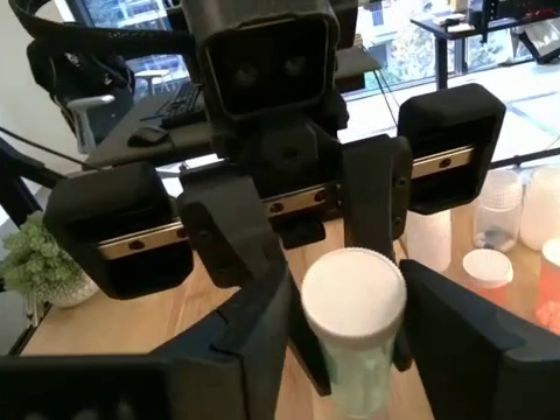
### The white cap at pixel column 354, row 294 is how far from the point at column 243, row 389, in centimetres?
4.2 cm

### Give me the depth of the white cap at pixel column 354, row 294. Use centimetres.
9.3 cm

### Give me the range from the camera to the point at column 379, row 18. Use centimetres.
317.3 cm

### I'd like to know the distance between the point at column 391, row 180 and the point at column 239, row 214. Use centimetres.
6.2 cm

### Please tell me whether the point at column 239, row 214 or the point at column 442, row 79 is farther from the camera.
the point at column 442, row 79

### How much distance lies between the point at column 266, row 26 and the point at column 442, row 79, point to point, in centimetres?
258.0 cm

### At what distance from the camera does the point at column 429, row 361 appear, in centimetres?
8.3 cm

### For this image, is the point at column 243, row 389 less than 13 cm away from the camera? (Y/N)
Y

